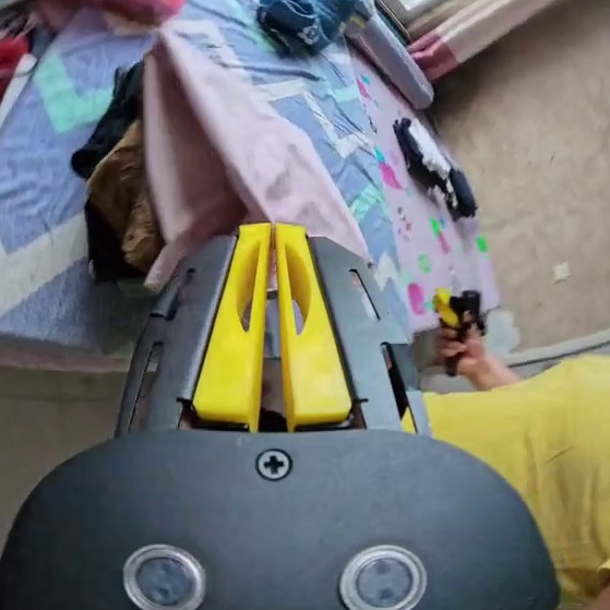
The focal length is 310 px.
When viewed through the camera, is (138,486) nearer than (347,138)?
Yes

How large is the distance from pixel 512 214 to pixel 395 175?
1056 mm

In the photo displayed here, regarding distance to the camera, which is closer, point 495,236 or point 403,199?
point 403,199

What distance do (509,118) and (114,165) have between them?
2242 mm

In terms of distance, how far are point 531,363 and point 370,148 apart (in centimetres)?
161.6

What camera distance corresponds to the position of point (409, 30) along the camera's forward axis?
1.42 m

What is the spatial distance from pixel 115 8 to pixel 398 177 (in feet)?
3.55

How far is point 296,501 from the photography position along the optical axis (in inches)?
1.98

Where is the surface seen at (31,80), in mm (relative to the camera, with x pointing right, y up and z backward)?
(-355, 261, -217)

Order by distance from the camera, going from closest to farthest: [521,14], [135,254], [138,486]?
1. [138,486]
2. [135,254]
3. [521,14]

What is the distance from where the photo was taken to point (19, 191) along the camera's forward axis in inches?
8.93

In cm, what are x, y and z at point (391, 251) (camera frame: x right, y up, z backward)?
(23.5, 13.8, -80.8)

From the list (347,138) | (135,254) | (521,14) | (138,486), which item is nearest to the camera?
(138,486)

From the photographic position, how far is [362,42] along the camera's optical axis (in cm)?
112.0

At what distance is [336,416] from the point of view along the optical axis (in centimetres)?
7.1

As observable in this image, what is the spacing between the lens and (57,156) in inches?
10.13

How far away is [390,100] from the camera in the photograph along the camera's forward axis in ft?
4.29

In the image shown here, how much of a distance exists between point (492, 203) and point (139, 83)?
2029 millimetres

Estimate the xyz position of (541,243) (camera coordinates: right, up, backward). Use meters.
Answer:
(1.402, 0.275, -1.487)

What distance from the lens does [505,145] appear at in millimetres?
1547

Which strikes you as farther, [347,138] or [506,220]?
[506,220]

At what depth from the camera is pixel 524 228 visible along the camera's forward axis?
1.55 m

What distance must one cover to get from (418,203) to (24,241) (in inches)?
50.46
